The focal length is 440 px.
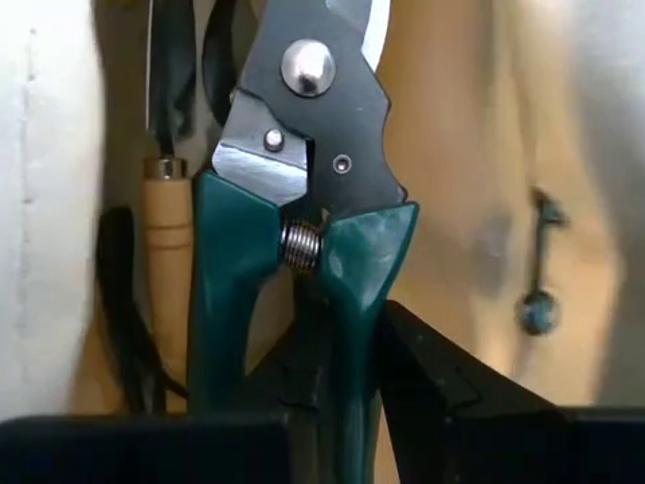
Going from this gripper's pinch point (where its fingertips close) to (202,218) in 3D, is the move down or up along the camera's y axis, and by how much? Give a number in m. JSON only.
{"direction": "up", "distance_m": 0.024}

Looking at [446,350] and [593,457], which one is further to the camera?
[446,350]

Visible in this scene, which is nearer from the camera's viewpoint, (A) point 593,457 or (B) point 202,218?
(A) point 593,457

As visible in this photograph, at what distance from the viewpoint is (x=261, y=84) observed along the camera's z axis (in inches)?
3.68

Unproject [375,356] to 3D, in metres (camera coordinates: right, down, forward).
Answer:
(0.011, 0.025, 0.094)

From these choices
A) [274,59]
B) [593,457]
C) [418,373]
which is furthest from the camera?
[274,59]

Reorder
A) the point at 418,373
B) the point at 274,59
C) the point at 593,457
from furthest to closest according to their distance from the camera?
the point at 274,59 > the point at 418,373 > the point at 593,457

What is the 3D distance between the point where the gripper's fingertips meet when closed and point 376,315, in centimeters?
1.4

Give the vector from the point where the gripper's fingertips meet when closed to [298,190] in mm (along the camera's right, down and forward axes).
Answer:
(-14, -30, -13)

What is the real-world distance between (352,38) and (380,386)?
74mm

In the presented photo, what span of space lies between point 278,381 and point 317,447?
0.011 m

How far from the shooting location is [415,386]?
71 mm

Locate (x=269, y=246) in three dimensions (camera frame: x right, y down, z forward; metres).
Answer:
(-0.012, 0.001, 0.097)

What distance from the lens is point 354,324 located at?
9.6 cm

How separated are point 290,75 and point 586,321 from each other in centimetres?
17.4

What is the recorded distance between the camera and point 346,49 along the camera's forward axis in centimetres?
9.3

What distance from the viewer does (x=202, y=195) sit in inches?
3.76

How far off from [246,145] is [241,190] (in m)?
0.010

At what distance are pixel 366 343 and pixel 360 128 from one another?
0.047 m

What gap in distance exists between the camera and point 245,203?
95 millimetres

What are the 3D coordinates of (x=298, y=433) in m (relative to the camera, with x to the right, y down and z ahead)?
(-0.002, 0.017, 0.038)

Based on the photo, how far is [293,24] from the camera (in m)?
0.093

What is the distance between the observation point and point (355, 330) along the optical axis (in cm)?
9.6

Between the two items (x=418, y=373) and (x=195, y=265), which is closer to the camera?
(x=418, y=373)

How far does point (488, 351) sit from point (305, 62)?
0.496 feet

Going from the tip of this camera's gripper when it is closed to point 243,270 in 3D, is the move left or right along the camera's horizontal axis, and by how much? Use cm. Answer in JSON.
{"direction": "left", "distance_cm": 2.7}

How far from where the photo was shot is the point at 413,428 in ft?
0.239
